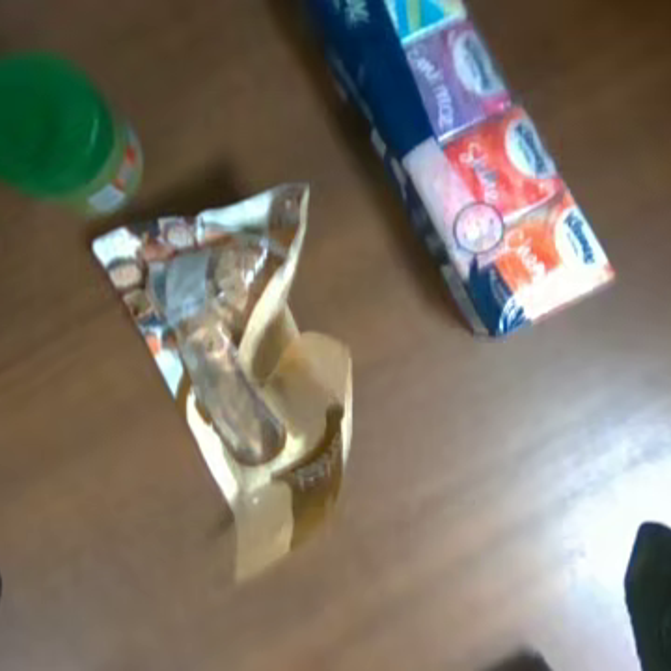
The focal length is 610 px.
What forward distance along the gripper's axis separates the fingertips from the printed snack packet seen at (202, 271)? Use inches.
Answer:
9.6
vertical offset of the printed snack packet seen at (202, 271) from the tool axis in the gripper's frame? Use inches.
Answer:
1.4 down
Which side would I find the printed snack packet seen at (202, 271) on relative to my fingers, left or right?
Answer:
left
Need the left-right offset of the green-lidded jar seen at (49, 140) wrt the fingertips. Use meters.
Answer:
0.131 left
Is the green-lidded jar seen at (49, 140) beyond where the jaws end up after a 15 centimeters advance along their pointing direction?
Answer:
Yes
